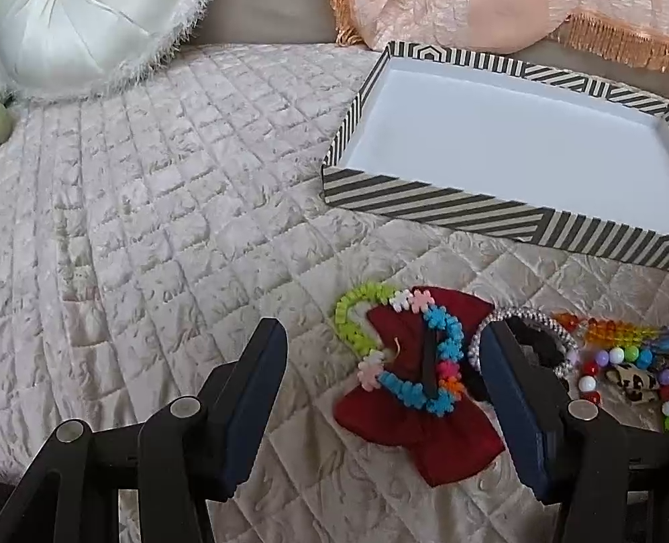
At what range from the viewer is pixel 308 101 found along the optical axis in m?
0.381

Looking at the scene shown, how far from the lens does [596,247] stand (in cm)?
24.1

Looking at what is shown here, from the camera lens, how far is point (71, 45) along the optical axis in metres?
0.373

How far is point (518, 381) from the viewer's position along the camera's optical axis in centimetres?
8.6

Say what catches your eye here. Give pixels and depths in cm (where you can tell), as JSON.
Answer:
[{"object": "quilted bed", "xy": [151, 263], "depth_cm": 26.7}, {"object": "red bow", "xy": [426, 430], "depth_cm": 17.0}, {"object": "empty striped tray", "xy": [520, 216], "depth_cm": 24.1}, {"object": "flower-bead bracelet", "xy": [419, 363]}]

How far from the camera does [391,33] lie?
0.441 meters

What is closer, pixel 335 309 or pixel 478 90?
pixel 335 309

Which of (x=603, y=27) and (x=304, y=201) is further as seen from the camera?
(x=603, y=27)

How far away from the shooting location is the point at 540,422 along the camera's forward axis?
0.237ft

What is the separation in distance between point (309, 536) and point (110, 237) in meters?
0.245

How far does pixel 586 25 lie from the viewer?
370 mm

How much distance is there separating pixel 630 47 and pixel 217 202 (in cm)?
51.8

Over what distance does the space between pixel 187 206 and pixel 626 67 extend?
55.5 centimetres

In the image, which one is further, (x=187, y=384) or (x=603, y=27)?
(x=603, y=27)

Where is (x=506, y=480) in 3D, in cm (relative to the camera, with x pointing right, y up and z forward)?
(8.0, -10.4, 17.0)

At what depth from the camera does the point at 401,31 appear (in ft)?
1.432

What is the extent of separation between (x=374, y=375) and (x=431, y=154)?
0.658 feet

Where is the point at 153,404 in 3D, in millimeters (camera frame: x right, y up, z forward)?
(-100, -74, 203)
